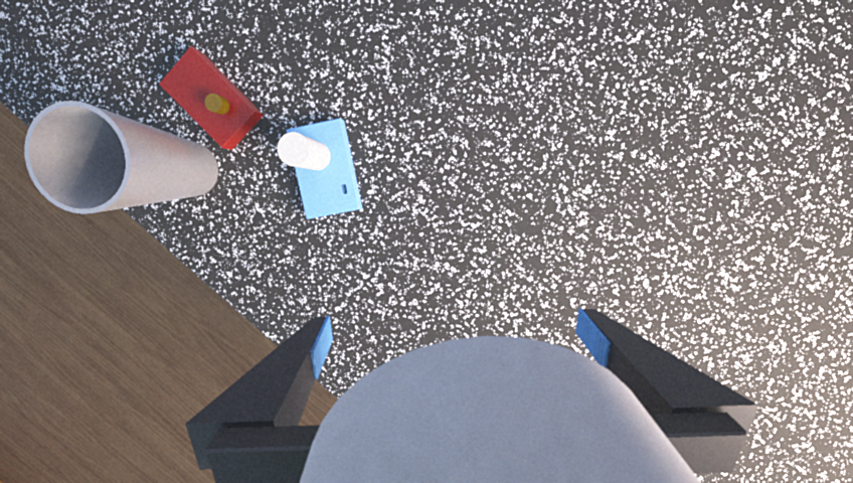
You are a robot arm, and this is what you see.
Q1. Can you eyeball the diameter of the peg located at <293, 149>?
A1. 2.4 cm

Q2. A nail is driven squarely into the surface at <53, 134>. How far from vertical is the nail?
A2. 84°

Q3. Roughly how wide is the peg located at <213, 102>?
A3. 1.4 cm

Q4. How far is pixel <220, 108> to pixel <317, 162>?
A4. 9.3 cm

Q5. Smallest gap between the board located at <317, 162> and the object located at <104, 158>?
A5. 7.2 cm

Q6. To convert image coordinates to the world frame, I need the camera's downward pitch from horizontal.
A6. 82°

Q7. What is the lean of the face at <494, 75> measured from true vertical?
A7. 90°

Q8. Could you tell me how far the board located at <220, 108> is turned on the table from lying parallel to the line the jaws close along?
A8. 48°

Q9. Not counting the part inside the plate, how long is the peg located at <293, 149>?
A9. 4.6 cm

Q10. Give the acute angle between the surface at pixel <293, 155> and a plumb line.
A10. 90°

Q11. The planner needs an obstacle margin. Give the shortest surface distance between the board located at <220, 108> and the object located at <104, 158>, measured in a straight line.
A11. 1.4 cm

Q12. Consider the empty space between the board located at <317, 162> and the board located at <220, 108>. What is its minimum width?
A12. 2.8 cm

